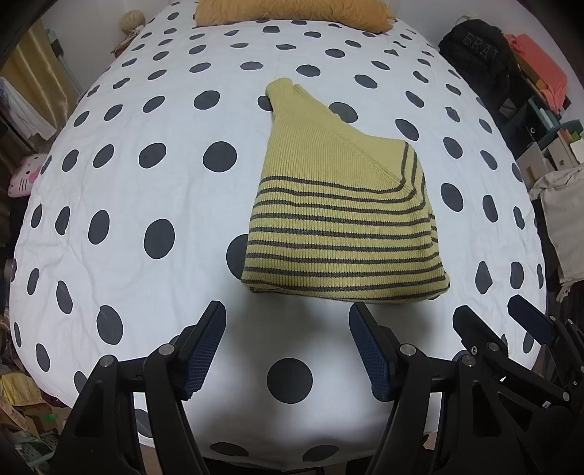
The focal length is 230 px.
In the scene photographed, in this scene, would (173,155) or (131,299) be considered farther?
(173,155)

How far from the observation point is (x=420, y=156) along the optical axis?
14.28 inches

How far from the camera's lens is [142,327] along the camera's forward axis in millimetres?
259

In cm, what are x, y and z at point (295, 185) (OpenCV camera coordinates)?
(0.8, -7.1, 26.4)

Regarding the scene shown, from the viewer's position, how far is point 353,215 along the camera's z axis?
10.22 inches

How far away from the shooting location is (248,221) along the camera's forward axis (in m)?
0.312

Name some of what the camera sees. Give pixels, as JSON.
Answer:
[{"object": "mustard pillow", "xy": [292, 14]}, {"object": "pink plush", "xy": [24, 179]}]

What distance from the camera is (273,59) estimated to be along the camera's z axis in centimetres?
43.7

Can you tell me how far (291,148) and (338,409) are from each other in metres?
0.358

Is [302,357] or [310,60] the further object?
[310,60]

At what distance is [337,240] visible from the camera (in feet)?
0.830

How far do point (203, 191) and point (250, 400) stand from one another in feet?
1.004

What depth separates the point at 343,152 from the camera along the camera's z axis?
0.937 feet

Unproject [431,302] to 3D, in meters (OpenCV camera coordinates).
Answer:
(0.218, 0.087, 0.286)

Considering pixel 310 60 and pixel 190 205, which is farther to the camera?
pixel 310 60

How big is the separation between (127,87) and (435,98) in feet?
2.946

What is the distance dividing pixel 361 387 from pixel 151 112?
646 mm

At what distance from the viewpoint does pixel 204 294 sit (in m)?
0.280
